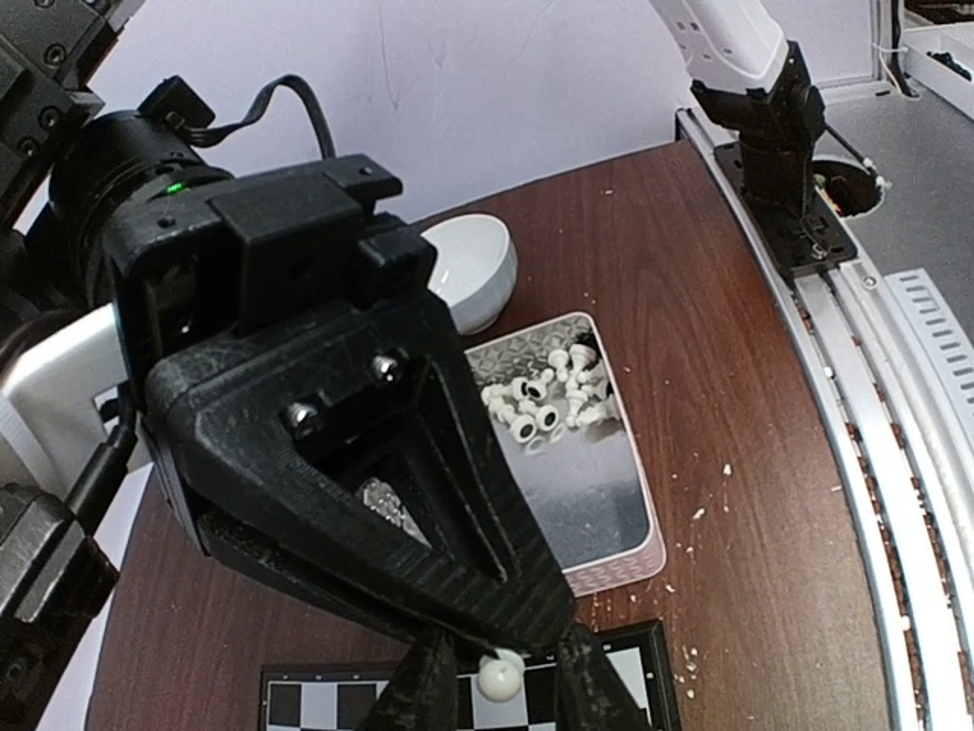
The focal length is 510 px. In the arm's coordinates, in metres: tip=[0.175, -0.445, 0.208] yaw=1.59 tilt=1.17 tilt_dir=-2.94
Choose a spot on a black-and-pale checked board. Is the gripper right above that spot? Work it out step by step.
Black-and-pale checked board: pixel (302, 696)
Spot straight below the gripper: (506, 646)
Error right in the picture ≈ -0.222 m
Error up in the picture ≈ -0.001 m
Picture right, in the arm's axes = (cos(yaw), sin(yaw)) = (cos(1.59), sin(1.59)) = (-0.019, 1.000)
Picture up, in the arm's axes = (-sin(yaw), cos(yaw)) = (-1.000, -0.019)
Move = error right × picture right + error up × picture up = -0.222 × (-0.019, 1.000) + (-0.001) × (-1.000, -0.019) = (0.005, -0.222) m
New position = tip + move = (0.175, -0.445) + (0.005, -0.222) = (0.180, -0.667) m
Length of the move = √(0.005² + (-0.222)²) = 0.222 m
Lined up (within 0.02 m)? 0.222 ≥ 0.02, so no
